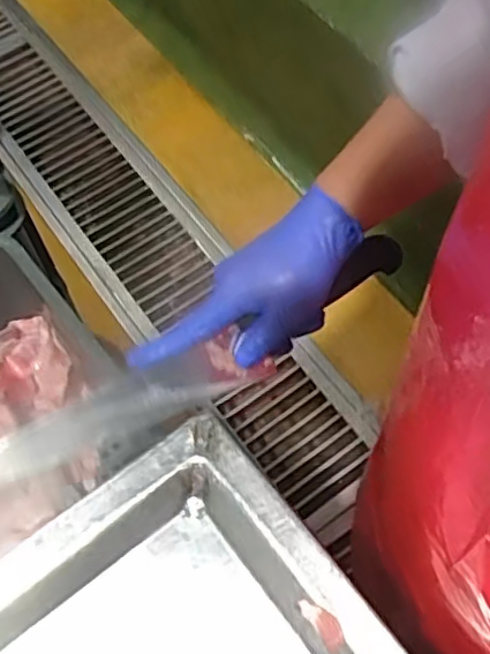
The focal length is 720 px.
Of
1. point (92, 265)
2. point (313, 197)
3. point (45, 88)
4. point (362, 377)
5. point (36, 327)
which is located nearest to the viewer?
point (313, 197)

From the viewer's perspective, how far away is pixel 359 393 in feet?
4.71

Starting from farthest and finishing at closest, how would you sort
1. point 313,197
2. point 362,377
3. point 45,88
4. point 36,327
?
point 45,88, point 362,377, point 36,327, point 313,197

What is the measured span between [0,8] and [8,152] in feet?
1.61

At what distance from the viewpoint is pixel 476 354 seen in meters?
0.33

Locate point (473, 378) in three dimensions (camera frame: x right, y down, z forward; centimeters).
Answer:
(10.6, 2.4, 33.9)

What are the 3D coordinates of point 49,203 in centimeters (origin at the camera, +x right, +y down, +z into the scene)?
(-46.1, -29.0, 166.6)

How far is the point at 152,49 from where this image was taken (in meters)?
1.86

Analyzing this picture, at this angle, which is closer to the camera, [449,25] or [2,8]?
[449,25]

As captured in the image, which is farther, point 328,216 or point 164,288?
point 164,288

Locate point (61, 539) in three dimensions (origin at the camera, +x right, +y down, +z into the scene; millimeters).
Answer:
(-131, 152, 513)

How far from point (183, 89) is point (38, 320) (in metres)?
1.13

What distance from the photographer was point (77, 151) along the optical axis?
175.9 cm

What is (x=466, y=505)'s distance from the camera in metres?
0.36

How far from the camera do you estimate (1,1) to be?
6.297 ft

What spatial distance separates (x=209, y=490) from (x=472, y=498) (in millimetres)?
234

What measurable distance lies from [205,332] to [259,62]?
108.4 cm

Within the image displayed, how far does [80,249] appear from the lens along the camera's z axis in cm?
159.7

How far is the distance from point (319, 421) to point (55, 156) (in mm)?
913

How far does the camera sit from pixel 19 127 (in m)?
1.78

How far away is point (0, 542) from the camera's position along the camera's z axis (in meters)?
0.77

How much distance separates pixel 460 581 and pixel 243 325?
0.22 m

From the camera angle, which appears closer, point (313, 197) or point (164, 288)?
point (313, 197)
